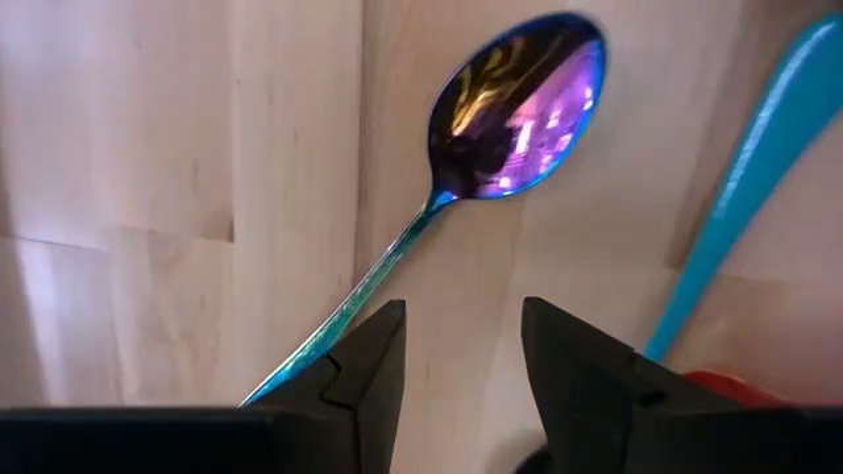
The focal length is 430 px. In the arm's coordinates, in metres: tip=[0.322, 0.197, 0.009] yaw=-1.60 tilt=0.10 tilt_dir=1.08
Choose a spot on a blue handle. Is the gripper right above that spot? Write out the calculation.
Blue handle: pixel (751, 184)
Going straight down, the gripper lands at: (465, 283)
Offset right in the picture ≈ 0.075 m
Offset up in the picture ≈ 0.031 m
Picture right, in the arm's axes = (cos(yaw), sin(yaw)) = (cos(-1.60), sin(-1.60)) = (-0.029, -1.000)
Picture up, in the arm's axes = (-sin(yaw), cos(yaw)) = (1.000, -0.029)
Move = offset right · picture right + offset up · picture up = 0.075 · (-0.029, -1.000) + 0.031 · (1.000, -0.029) = (0.029, -0.076) m
Target = tip + move = (0.322, 0.197) + (0.029, -0.076) = (0.351, 0.121) m
Distance to move = √(0.029² + (-0.076)²) = 0.081 m
Lined up (within 0.02 m)? 0.081 ≥ 0.02, so no
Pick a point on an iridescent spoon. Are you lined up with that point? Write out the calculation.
Iridescent spoon: pixel (507, 105)
Going straight down, the gripper lands at: (465, 283)
Offset right in the picture ≈ 0.010 m
Offset up in the picture ≈ 0.051 m
Picture right, in the arm's axes = (cos(yaw), sin(yaw)) = (cos(-1.60), sin(-1.60)) = (-0.029, -1.000)
Picture up, in the arm's axes = (-sin(yaw), cos(yaw)) = (1.000, -0.029)
Move = offset right · picture right + offset up · picture up = 0.010 · (-0.029, -1.000) + 0.051 · (1.000, -0.029) = (0.051, -0.011) m
Target = tip + move = (0.322, 0.197) + (0.051, -0.011) = (0.373, 0.186) m
Distance to move = √(0.051² + (-0.011)²) = 0.052 m
Lined up (within 0.02 m)? 0.052 ≥ 0.02, so no
